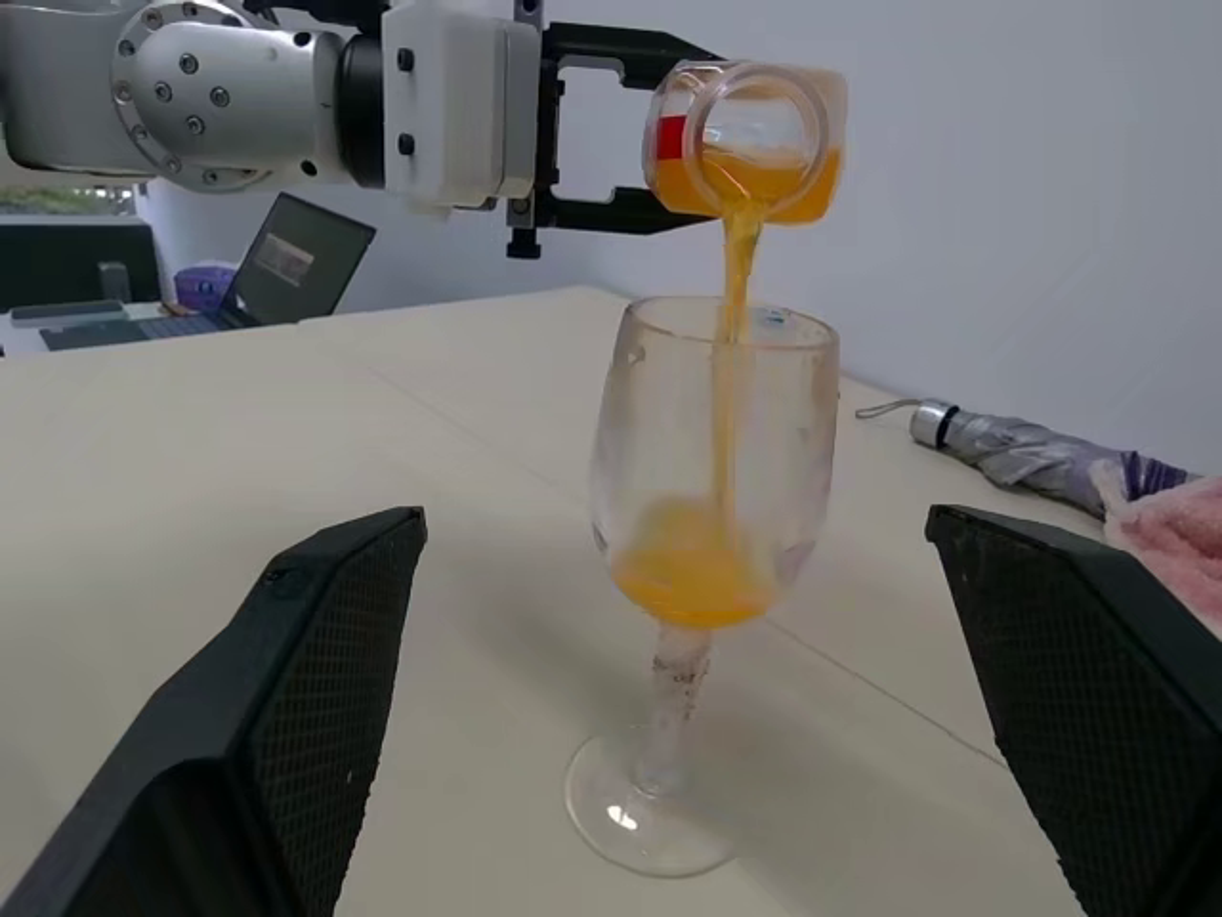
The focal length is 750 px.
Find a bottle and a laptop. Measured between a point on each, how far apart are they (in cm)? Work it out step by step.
Bottle: at (739, 132), depth ≈ 21.3 cm
Laptop: at (308, 249), depth ≈ 112.6 cm
Gap across the image ≈ 53.1 cm
Depth gap = 112.6 - 21.3 = 91.3 cm
Straight-line distance = √(gap across the image² + depth gap²) = √(53.1² + 91.3²) = 105.6 cm
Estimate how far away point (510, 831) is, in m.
0.25
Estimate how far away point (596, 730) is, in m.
0.30
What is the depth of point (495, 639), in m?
0.34
